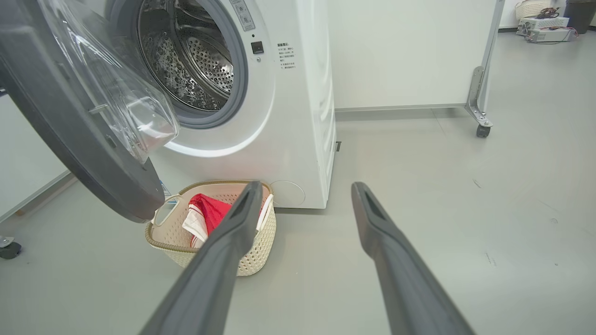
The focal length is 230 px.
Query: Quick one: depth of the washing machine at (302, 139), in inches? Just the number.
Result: 21.0
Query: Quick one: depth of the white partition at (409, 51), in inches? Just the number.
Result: 33.8
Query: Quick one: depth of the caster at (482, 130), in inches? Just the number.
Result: 32.5
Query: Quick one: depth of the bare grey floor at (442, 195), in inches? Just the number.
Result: 25.6
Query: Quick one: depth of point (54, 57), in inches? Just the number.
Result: 8.3
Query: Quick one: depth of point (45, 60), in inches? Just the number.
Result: 7.9
